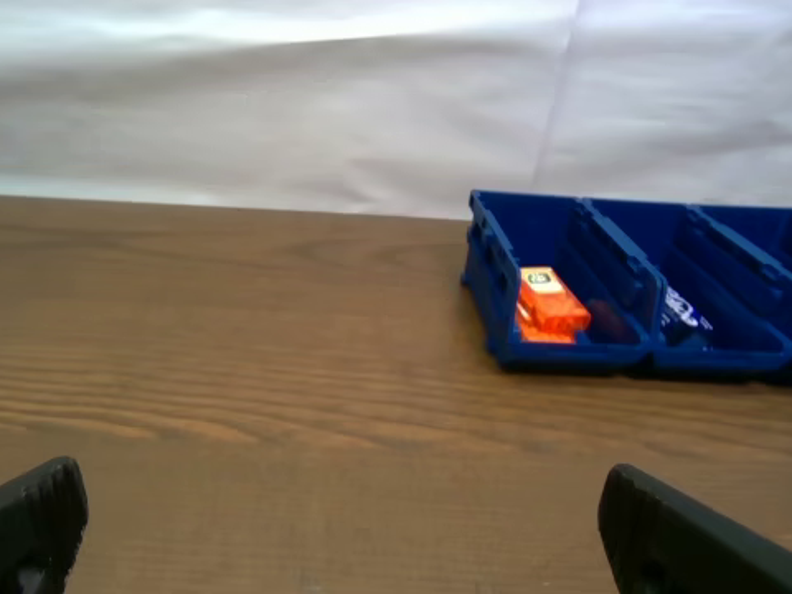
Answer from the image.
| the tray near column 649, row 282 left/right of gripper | right |
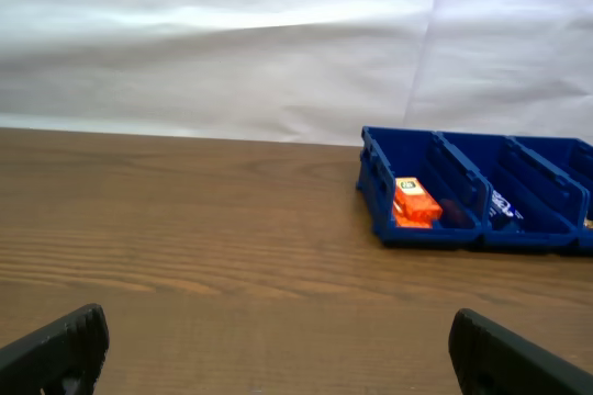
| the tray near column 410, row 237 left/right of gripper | right |
